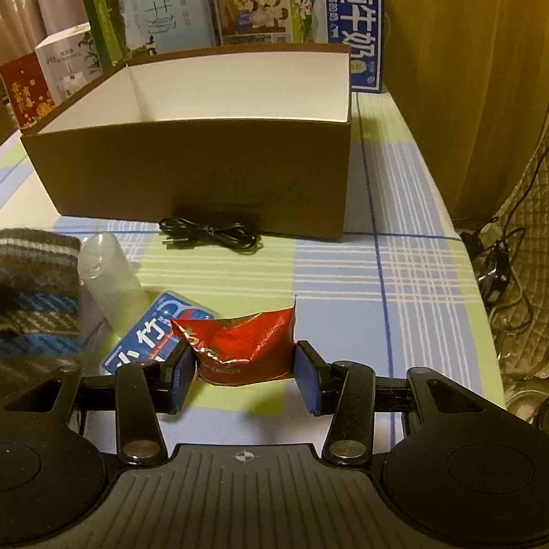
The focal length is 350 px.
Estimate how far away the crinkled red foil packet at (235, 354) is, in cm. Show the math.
Real size: about 2.7 cm
Endpoints: (233, 318), (238, 385)
Size in pixels = sqrt((238 - 233)^2 + (385 - 318)^2) = 67 px
Distance = focal length * real size / size in pixels = 350 * 2.7 / 67 = 14.1 cm
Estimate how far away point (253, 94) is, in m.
0.466
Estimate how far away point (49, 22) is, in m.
1.153
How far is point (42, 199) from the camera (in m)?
0.440
